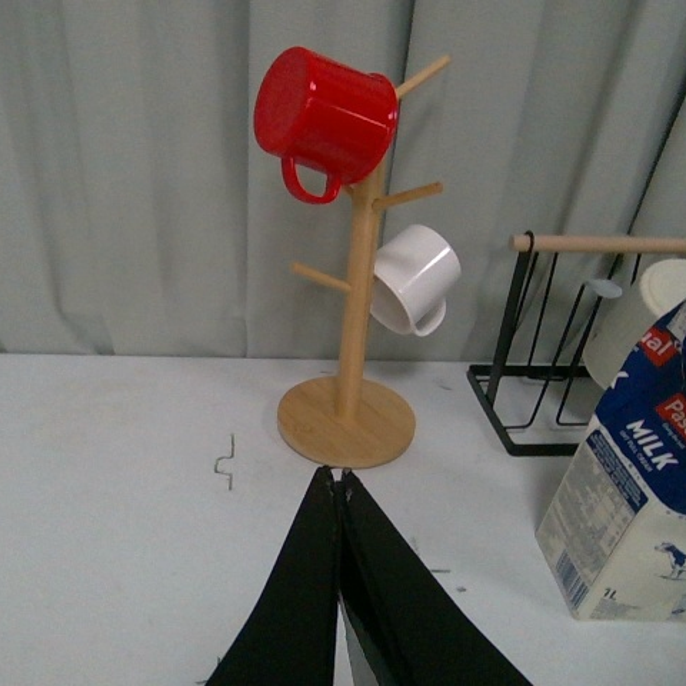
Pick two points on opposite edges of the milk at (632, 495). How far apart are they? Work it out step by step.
True span ~ 16.9 cm
Edge pixels: (632, 350), (632, 619)
Span in the image = 619 - 350 = 269 px
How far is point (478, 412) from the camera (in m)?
0.554
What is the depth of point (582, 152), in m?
0.491
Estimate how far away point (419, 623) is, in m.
0.065
